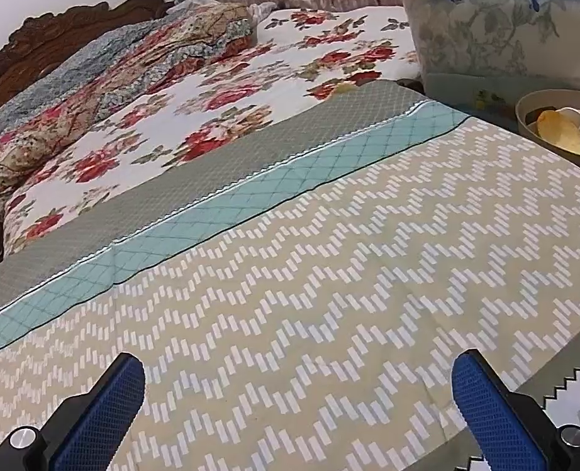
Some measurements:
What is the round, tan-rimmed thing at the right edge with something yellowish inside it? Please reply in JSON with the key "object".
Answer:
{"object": "bowl or basket"}
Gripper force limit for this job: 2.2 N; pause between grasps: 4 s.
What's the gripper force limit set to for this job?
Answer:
2.2 N
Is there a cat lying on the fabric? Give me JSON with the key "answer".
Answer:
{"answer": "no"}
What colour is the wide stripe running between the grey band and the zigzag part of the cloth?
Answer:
Light teal
Distance between the surface at (190,100) and the zigzag bedspread at pixel (311,282) please
Answer:
98.7 cm
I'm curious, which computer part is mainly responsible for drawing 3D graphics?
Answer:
The GPU (graphics processor)
